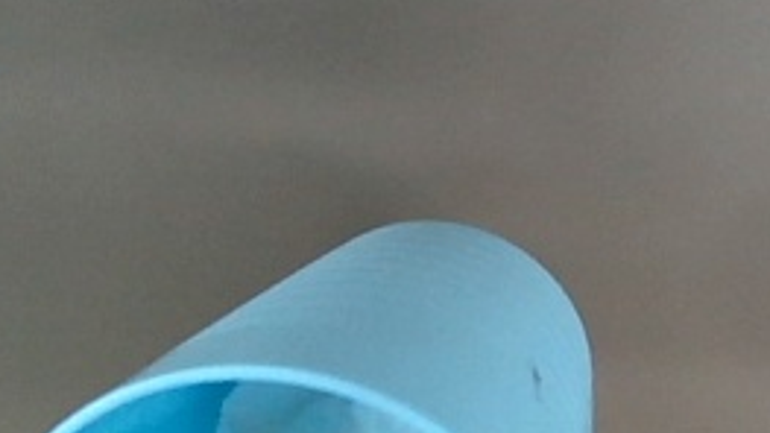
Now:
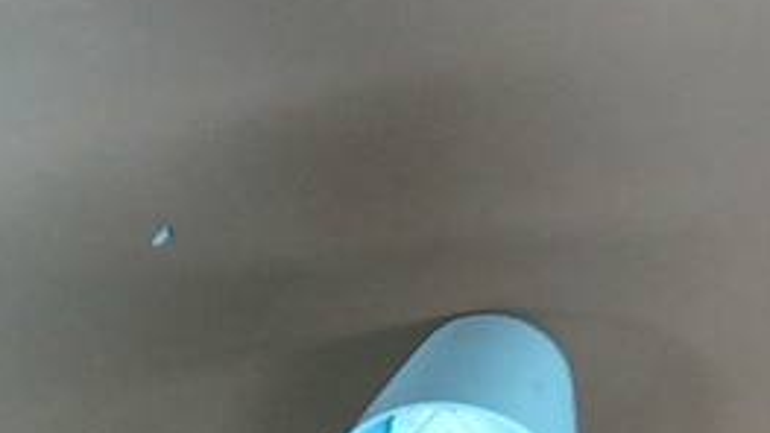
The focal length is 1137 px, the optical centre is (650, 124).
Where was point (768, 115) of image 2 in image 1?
[538, 33]
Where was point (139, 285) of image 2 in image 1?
out of view
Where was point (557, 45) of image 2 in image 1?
out of view
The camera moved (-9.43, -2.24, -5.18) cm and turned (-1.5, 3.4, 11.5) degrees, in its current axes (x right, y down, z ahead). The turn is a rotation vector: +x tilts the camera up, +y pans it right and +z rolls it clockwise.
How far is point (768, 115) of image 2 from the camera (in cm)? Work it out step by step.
Same point in image 1: (538, 33)
Lens distortion: small
Without the rotation = (538, 33) rotated by (1.5, -3.4, -11.5) degrees = (450, 34)
Shift in x = 450 - 768 = -318 px
Pixels from centre = 450 - 650 = -200 px
Depth = (focal length × move right - pixels from centre × move ahead) / shift = (1137 × (-9.43) - (-200) × (-5.18)) / (-318) = (-10721.91 - 1036) / (-318) = -11757.91 / (-318) = 37.0 cm
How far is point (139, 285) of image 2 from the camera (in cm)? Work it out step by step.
Same point in image 1: out of view, so can't triangulate
Estimated depth ≈ 39.4 cm
